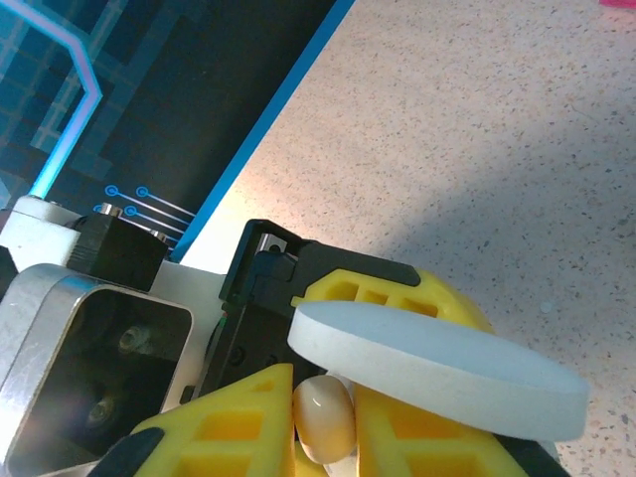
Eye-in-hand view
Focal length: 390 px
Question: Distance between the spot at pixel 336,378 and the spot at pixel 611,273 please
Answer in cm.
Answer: 23.3 cm

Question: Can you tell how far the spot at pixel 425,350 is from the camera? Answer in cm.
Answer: 6.5 cm

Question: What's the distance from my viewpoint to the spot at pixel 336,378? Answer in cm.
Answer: 9.1 cm

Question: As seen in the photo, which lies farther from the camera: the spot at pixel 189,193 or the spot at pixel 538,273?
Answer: the spot at pixel 189,193

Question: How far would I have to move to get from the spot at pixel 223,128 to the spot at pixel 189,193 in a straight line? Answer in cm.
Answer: 12.2 cm

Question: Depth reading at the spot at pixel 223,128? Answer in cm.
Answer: 62.7 cm

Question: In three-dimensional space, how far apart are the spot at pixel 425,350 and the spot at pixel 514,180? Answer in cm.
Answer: 28.3 cm

